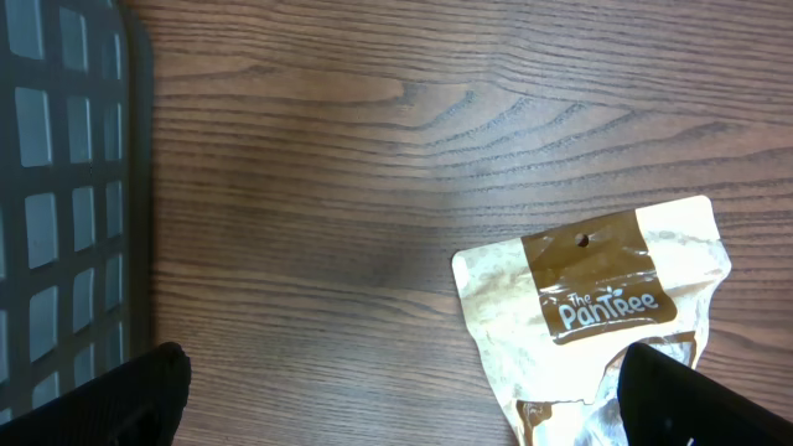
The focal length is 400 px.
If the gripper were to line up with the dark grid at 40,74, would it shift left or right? left
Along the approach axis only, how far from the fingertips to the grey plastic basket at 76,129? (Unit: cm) 8.7
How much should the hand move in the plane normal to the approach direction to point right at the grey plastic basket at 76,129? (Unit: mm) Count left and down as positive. [127, -37]
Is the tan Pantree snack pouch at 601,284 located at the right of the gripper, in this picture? Yes
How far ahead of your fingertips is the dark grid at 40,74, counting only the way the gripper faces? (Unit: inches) 2.9
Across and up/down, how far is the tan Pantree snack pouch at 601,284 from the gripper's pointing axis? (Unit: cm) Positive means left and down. [-12.7, 7.1]
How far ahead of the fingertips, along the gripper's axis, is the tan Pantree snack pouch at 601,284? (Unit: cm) 13.7
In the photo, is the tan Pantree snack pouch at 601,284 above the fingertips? Yes
